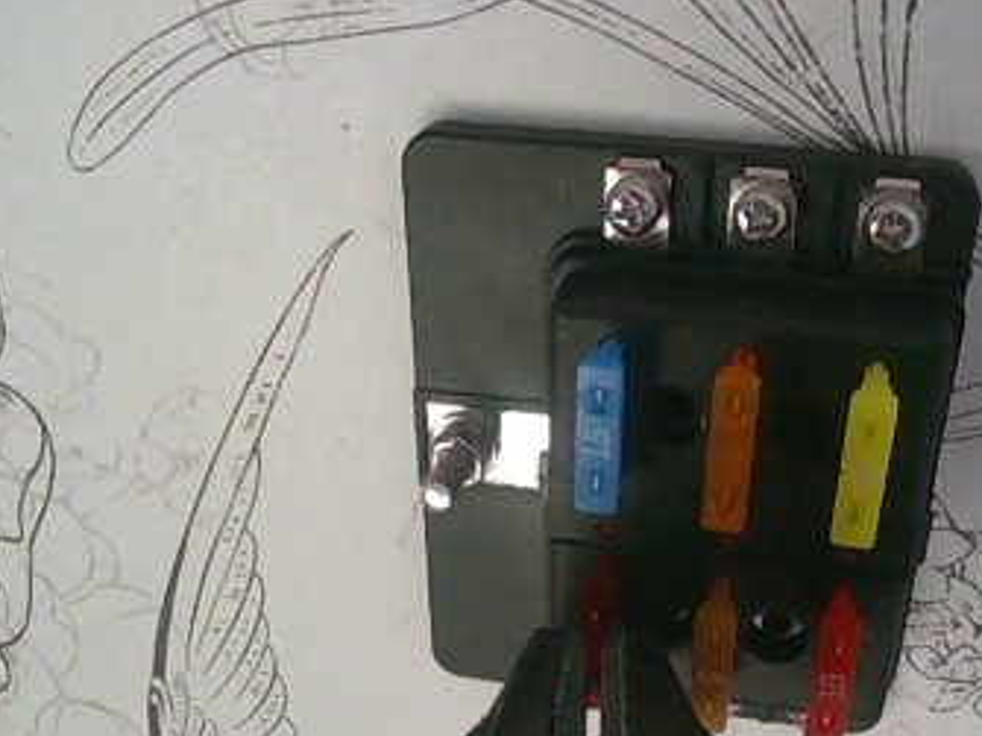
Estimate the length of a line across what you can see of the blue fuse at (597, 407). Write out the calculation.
Actual span ≈ 2.2 cm
Edge pixels: (597, 344), (597, 514)
Apparent span = 514 − 344 = 170 px
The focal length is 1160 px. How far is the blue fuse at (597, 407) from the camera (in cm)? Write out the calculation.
Distance = focal length × actual span / apparent span = 1160 × 2.2 / 170 = 15.0 cm
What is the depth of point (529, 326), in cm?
15.3
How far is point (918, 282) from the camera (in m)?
0.140
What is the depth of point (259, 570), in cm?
18.8
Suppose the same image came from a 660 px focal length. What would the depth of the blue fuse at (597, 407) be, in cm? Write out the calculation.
Distance = focal length × actual span / apparent span = 660 × 2.2 / 170 = 8.5 cm
